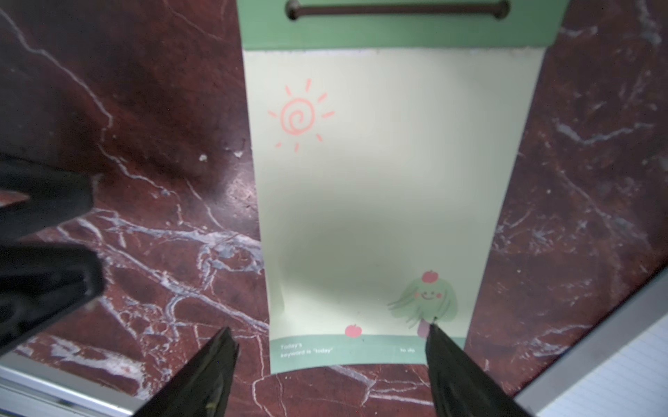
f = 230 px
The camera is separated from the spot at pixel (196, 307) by 12 cm.
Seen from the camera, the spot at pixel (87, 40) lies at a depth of 8 cm.
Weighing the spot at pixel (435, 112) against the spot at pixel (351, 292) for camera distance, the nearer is the spot at pixel (435, 112).
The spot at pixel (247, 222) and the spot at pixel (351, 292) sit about 5 cm from each other.
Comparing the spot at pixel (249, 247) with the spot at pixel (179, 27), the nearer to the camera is the spot at pixel (179, 27).
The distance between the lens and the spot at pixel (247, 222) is 11 cm.
